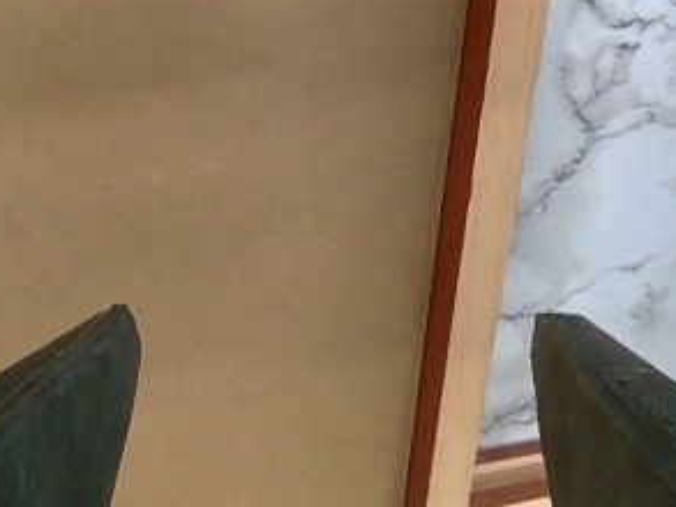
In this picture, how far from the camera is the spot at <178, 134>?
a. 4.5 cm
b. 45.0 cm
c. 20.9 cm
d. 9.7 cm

c.

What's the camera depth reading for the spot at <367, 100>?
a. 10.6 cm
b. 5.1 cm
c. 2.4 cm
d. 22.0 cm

d.

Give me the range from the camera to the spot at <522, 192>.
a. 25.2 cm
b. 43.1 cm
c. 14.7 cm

a.

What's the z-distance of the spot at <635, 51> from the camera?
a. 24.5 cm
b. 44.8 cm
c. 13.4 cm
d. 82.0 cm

a.

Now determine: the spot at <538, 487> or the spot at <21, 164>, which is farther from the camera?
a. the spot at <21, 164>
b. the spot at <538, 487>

b.

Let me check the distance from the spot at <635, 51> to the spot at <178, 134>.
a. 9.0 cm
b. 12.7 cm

b.

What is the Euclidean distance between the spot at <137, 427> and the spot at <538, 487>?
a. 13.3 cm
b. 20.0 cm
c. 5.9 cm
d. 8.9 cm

a.

